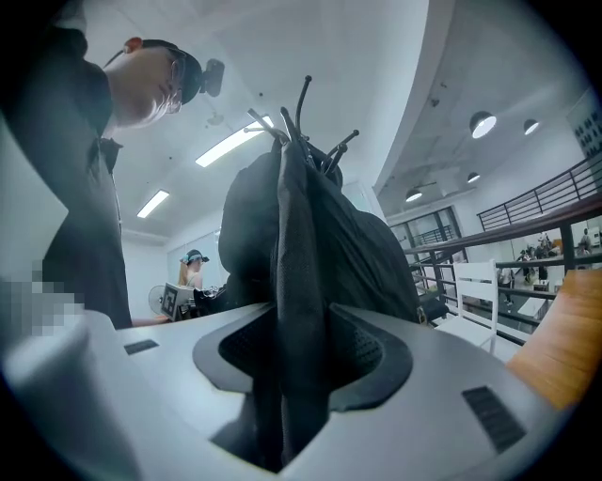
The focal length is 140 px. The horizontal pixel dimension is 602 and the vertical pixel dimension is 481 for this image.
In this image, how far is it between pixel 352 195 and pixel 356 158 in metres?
0.711

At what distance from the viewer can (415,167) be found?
120.95 inches

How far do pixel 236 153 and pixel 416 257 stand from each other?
19.534 feet

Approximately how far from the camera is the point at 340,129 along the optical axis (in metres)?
2.114

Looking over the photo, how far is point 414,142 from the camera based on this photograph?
237.3cm

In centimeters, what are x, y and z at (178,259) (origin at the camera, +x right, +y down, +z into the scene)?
(-326.7, 58.0, 297.4)

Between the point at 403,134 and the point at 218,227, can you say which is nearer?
the point at 403,134

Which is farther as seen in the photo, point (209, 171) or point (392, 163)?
point (209, 171)

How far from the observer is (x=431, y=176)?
124.32 inches

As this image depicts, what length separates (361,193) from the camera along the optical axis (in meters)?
2.199

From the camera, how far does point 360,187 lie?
2.206m

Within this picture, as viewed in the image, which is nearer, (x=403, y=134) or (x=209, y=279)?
(x=403, y=134)

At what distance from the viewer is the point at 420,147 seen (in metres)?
2.456

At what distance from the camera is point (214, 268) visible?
8.591 ft

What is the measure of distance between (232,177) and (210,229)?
1.265 metres

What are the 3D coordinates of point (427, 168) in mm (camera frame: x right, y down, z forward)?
(3548, -1983, 3073)

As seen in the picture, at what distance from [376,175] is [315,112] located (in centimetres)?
140.2

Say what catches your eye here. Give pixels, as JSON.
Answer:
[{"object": "backpack", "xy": [357, 245]}]
